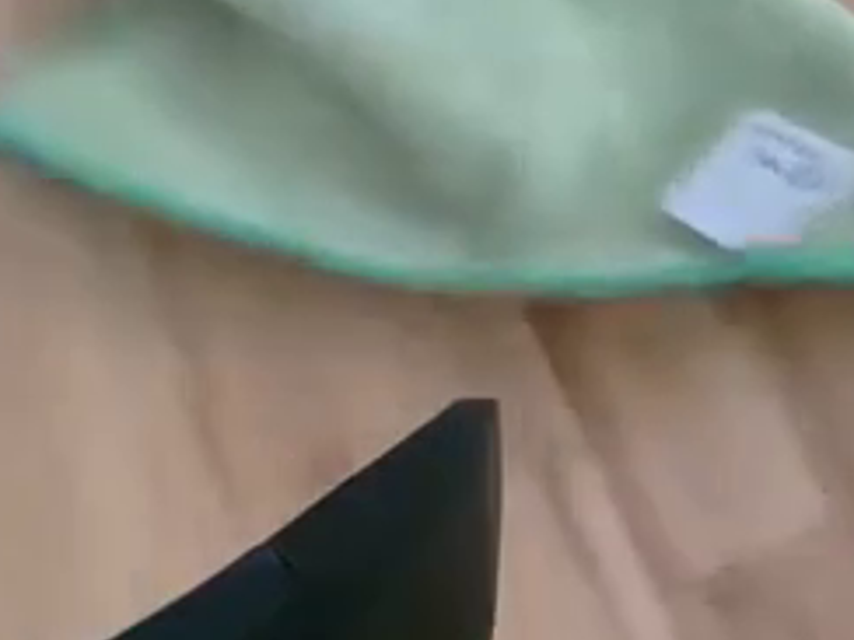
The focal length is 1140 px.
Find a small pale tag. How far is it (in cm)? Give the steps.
Position in the image: (775, 176)
Opposite edges: (720, 243), (821, 136)
Apparent size = √((821 - 720)² + (243 - 136)²) = 147 px
Real size ≈ 3.7 cm
Depth = focal length × real size / apparent size = 1140 × 3.7 / 147 = 28.7 cm
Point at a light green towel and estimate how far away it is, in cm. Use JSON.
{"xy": [425, 40], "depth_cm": 32.6}
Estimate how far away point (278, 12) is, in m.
0.342
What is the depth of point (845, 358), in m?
0.263
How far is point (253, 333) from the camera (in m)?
0.320
